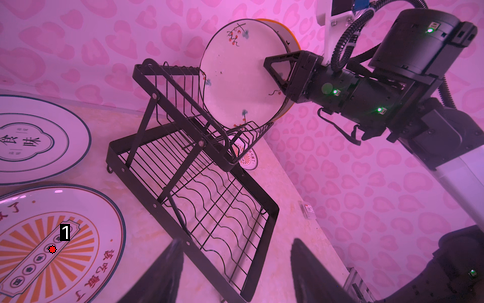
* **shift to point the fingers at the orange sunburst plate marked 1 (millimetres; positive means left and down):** 281, 155
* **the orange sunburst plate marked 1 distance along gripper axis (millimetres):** 112
